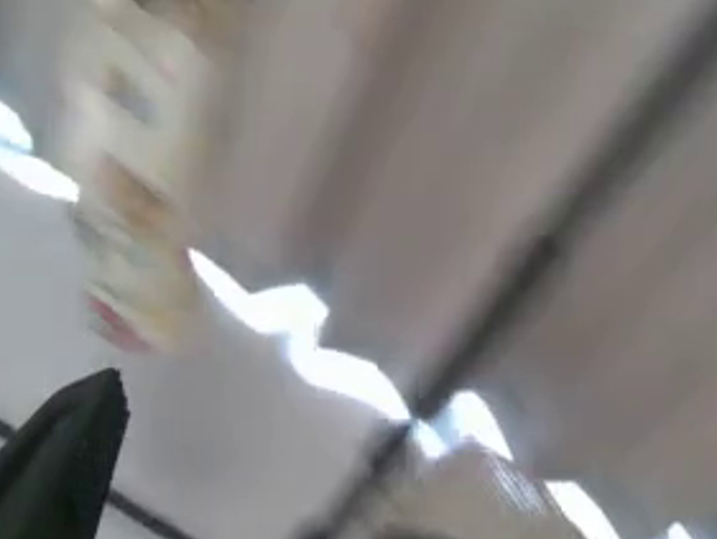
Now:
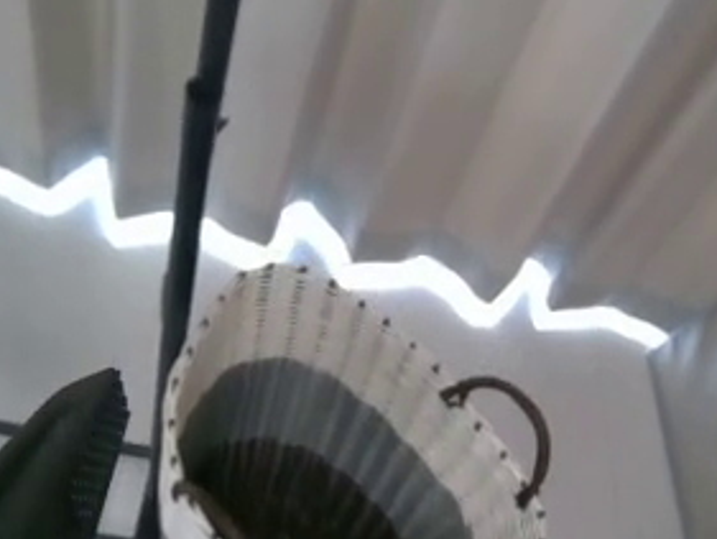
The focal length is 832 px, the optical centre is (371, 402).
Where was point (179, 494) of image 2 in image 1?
out of view
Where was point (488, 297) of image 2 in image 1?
out of view
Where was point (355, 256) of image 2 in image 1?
[523, 471]
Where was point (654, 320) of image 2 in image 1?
out of view
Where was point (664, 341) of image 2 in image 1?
out of view
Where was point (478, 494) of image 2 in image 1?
out of view
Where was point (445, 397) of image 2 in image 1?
out of view
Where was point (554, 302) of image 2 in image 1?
out of view
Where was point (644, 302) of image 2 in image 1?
out of view
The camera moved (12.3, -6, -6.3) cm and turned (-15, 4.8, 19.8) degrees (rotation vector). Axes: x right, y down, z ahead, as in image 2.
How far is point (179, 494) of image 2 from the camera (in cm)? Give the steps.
Match in image 1: out of view, so can't triangulate
Depth by eye ≈ 71.5 cm
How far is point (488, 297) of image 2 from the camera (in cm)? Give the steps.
Match in image 1: out of view, so can't triangulate
Depth by eye ≈ 144.4 cm
